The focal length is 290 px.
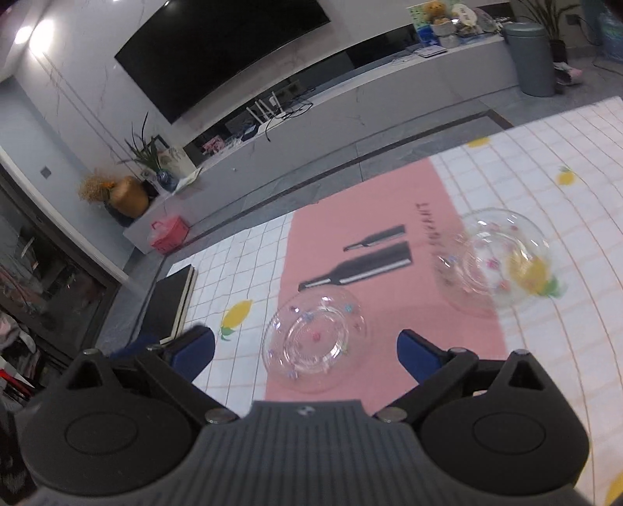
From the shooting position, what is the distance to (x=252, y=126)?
5.408 feet

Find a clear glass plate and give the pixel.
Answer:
(314, 342)

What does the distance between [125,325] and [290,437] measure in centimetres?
214.4

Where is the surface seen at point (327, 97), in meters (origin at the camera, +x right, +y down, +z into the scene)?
(0.104, -0.881, 1.388)

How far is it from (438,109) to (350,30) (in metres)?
0.666

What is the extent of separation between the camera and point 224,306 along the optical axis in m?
0.519

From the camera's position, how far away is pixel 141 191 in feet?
6.621

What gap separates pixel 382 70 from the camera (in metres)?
1.290

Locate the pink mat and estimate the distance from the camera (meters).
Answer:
(373,217), 0.459 meters

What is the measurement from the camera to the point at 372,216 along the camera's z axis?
1.518ft

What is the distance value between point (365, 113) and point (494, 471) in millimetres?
1615

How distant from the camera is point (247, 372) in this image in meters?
0.392

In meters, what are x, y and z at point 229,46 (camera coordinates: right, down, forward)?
(-0.436, -1.199, 1.252)

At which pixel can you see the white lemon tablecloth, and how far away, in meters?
(545, 350), 0.205 meters

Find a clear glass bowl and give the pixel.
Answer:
(497,259)

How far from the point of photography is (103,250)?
213.3cm

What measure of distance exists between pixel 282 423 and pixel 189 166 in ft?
6.961

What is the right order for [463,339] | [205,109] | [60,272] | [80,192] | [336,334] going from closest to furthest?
[463,339]
[336,334]
[205,109]
[80,192]
[60,272]

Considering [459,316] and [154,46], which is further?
[154,46]

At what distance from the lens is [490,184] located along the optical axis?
36.7cm

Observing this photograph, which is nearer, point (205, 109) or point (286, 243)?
point (286, 243)
